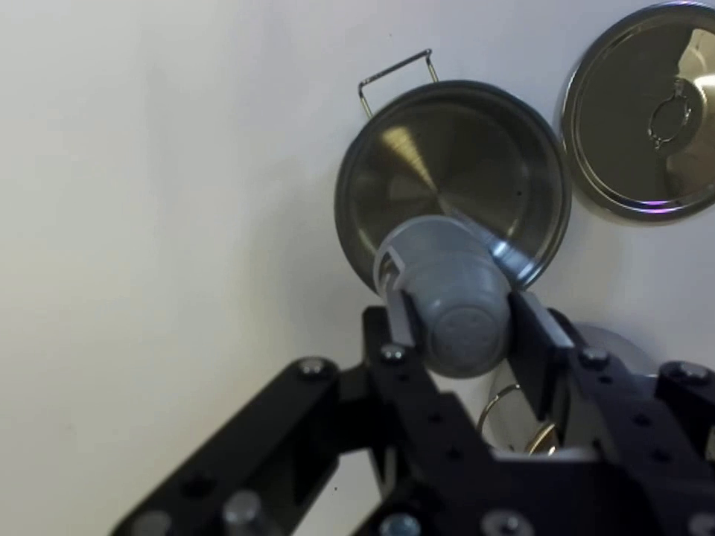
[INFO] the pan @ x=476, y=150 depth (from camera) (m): 0.242
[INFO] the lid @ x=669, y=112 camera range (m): 0.254
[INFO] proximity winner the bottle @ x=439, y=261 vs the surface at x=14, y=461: bottle @ x=439, y=261
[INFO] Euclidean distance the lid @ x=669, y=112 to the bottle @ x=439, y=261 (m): 0.162
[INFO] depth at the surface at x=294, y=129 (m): 0.257
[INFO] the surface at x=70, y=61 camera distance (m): 0.250
